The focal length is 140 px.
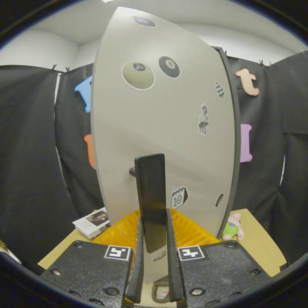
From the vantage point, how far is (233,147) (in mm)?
340

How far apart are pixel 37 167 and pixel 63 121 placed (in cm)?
45.2

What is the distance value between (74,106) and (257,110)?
1402mm

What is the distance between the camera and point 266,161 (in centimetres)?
84.6

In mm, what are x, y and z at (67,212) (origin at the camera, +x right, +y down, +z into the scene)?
(-741, 563, 925)

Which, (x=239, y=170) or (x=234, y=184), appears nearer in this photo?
(x=234, y=184)

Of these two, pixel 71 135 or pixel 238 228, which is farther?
pixel 71 135

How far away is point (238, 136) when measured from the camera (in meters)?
0.343

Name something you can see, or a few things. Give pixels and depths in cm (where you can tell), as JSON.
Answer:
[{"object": "pale round ball", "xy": [137, 75]}, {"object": "small green-and-pink plush toy", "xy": [232, 227], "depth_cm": 52.9}, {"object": "shoe cabinet door", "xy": [159, 124]}, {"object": "white booklet", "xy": [92, 222], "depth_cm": 58.7}, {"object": "thin dark edge strip", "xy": [237, 141], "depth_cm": 34.5}, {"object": "ribbed yellow tray", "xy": [192, 231]}]

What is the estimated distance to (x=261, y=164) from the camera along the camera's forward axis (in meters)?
0.857

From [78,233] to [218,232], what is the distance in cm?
73.8

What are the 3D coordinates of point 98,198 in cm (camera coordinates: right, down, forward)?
(-42.2, 38.1, 95.7)

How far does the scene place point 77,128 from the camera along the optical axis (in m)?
0.926

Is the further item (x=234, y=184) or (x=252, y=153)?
(x=252, y=153)

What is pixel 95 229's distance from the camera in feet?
1.764

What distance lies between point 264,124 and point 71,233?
157.1 cm

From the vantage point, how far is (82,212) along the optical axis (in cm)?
100.9

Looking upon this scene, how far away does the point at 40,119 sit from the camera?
77.4cm
